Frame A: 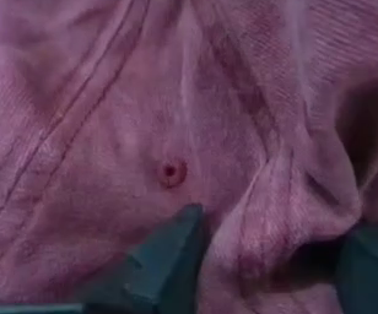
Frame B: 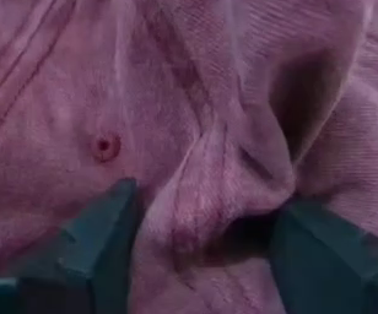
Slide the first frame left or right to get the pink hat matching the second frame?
left
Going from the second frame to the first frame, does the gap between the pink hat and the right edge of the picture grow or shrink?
shrink
